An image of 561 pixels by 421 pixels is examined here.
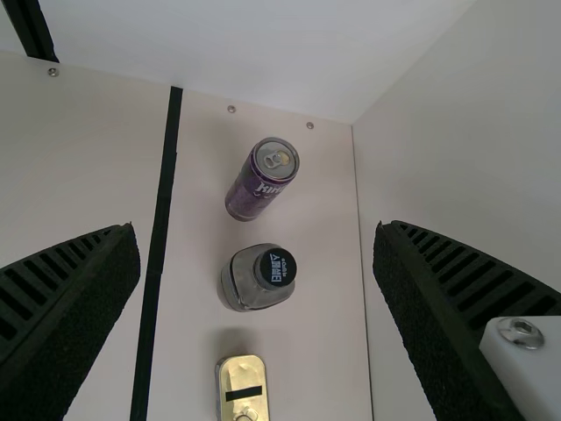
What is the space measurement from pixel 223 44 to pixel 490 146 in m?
0.35

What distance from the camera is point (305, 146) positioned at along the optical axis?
1.935 feet

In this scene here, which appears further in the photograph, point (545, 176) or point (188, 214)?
point (188, 214)

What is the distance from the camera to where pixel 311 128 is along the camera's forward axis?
0.61 meters

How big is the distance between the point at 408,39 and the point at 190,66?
306 mm

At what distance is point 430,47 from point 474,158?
0.19m

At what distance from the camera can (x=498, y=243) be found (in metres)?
0.34

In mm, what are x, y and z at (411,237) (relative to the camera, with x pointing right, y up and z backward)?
(38, -8, -101)

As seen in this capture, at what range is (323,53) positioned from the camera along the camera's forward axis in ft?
1.58

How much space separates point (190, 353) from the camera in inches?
16.83

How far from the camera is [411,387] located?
16.73 inches

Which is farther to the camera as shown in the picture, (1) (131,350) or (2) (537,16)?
(1) (131,350)

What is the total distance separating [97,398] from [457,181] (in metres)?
0.47

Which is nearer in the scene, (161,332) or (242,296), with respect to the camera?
(242,296)

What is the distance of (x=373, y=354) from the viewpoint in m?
0.50

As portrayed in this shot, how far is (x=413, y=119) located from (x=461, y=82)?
0.278 ft

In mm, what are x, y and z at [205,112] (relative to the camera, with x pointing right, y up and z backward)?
(-120, 154, -545)

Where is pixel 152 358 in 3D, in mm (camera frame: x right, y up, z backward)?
(-155, -178, -411)

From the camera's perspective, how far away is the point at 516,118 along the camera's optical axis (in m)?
0.33

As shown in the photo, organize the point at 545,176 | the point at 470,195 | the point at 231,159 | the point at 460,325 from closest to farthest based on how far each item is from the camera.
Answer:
the point at 460,325 → the point at 545,176 → the point at 470,195 → the point at 231,159

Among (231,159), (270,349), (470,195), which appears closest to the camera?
(470,195)

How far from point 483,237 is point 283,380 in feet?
0.99

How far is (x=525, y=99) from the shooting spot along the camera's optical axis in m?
0.33
